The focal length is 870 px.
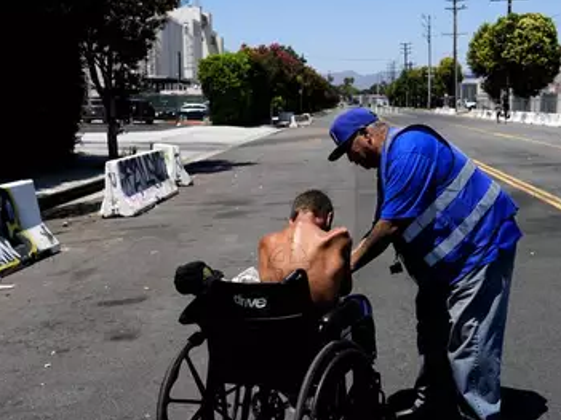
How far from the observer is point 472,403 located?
13.6 ft

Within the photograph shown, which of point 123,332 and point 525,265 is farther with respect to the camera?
point 525,265

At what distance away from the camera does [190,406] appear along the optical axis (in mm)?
5123

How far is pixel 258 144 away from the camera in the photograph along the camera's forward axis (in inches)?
1445

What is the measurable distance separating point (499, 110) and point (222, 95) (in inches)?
999

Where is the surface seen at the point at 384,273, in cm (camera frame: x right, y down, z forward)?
(104, 64, 868)

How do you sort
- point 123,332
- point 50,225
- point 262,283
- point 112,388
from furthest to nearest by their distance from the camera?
point 50,225 > point 123,332 > point 112,388 > point 262,283

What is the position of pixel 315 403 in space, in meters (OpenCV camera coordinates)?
(0.14, 0.77, 3.47)

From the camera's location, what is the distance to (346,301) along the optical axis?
3.99 metres

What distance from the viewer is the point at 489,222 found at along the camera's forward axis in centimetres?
405

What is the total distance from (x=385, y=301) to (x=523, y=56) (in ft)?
218

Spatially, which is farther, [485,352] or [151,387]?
[151,387]

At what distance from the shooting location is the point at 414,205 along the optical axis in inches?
154

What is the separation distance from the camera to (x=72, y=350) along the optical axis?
6411 millimetres

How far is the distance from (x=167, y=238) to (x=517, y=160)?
13.5m

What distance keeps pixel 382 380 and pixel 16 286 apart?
482 centimetres

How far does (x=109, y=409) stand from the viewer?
5.11 meters

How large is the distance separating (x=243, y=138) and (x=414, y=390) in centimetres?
3735

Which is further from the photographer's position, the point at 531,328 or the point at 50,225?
the point at 50,225

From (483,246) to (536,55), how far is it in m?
69.8

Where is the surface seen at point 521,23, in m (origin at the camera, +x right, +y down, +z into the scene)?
(19.82, -15.37, 70.40)

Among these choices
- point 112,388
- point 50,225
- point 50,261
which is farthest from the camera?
point 50,225

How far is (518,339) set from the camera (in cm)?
612
